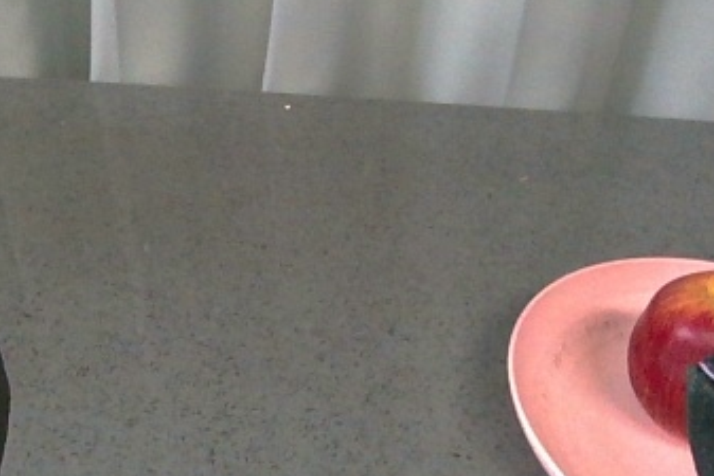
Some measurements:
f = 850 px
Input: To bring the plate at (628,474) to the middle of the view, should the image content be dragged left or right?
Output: left
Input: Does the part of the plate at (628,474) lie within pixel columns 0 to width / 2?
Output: no
